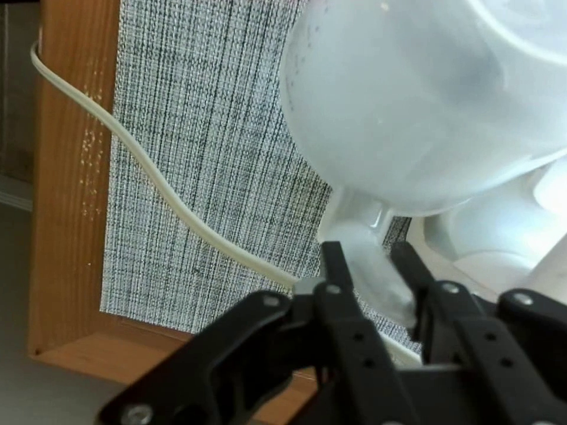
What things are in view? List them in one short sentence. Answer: There are glossy white rounded objects, a pale cord, a grey woven-looking surface with a wooden edge, and a black gripper.
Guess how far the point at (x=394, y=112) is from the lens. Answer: 16.5cm.
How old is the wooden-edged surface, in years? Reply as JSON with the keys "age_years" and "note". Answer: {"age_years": null, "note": "The photo can't show how old it is."}
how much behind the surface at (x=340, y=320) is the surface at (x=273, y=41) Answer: 17.0cm.
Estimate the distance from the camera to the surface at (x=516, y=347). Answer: 9.2cm.
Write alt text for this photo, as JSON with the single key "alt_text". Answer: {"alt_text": "A black gripper reaching towards a glossy white rounded object on a grey woven-looking surface with a wooden edge, with a pale cord running across it."}
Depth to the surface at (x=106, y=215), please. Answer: 34.3cm.
